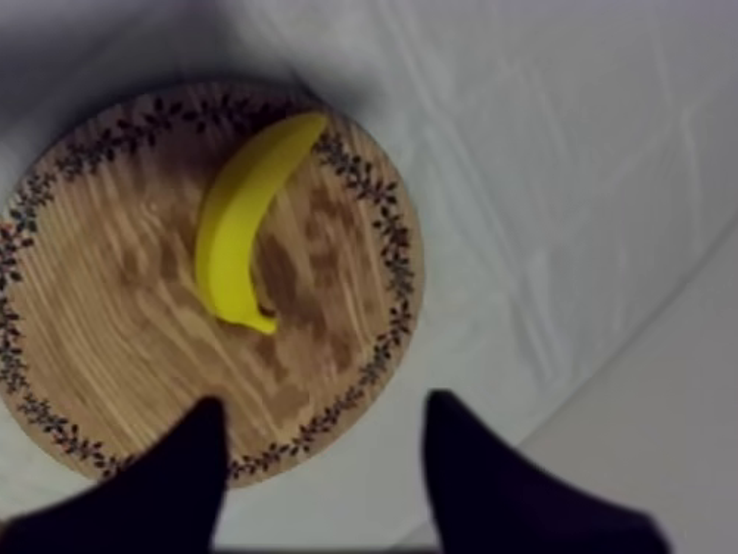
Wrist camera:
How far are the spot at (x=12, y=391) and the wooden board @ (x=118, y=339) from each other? Looks like 79 mm.
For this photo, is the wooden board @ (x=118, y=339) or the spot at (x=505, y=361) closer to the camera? The wooden board @ (x=118, y=339), by the look of it.
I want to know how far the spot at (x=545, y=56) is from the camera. Estimated at 387 mm.
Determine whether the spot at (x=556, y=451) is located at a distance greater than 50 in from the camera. no
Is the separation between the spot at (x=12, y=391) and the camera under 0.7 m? yes
